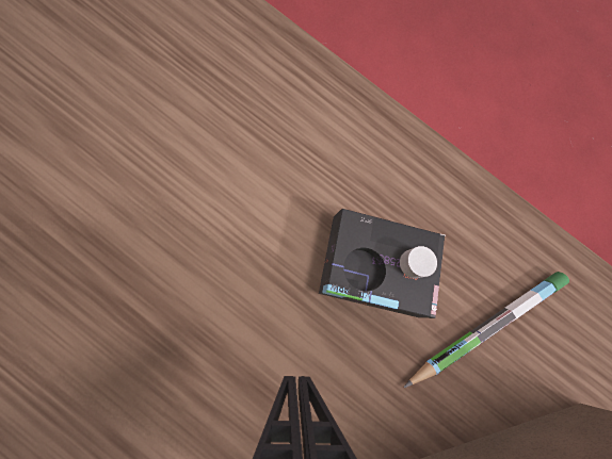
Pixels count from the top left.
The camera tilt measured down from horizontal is 71°.
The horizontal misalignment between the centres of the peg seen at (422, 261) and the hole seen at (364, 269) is 3 cm.
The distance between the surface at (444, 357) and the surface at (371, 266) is 7 cm.
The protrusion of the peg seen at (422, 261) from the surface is 1 cm.
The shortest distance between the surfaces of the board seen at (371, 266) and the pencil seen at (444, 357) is 2 cm.
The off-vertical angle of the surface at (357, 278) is 90°.
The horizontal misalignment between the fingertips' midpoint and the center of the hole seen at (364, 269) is 7 cm.
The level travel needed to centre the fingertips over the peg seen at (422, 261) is 10 cm.
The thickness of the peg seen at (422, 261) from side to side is 2 cm.
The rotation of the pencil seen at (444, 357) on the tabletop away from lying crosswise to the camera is 31°.
